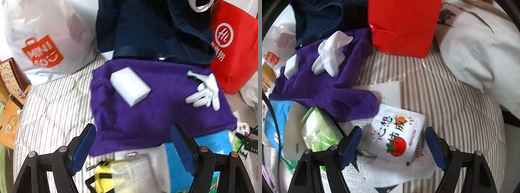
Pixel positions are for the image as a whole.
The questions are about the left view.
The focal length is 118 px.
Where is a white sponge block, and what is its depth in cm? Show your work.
Pixel: (130, 86)
Edge pixels: (119, 94), (139, 76)
Apparent size = √((139 − 119)² + (94 − 76)²) = 27 px
True size ≈ 6.1 cm
Distance = focal length × true size ÷ apparent size = 118 × 6.1 ÷ 27 = 26.7 cm
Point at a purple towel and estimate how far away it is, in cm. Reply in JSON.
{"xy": [154, 107], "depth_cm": 26.7}
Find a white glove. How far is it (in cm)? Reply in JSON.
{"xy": [206, 93], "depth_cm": 26.2}
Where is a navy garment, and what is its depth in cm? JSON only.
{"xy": [150, 24], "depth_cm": 30.8}
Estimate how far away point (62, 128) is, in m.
0.222
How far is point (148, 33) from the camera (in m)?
0.322
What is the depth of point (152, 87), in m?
0.298
